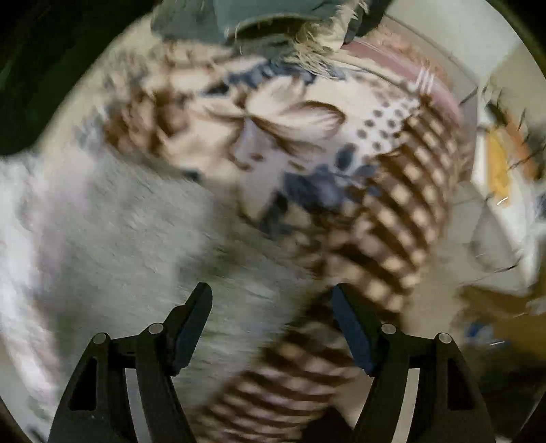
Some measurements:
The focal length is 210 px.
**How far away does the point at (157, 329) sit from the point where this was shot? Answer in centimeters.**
6.7 centimeters from the camera.

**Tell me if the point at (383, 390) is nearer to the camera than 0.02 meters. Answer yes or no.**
no

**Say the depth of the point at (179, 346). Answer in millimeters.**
I'd say 64 millimeters.

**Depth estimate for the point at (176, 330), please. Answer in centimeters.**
Approximately 6.8 centimeters.

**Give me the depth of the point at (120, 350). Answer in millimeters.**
Close to 56 millimeters.

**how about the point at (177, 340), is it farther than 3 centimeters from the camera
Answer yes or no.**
yes

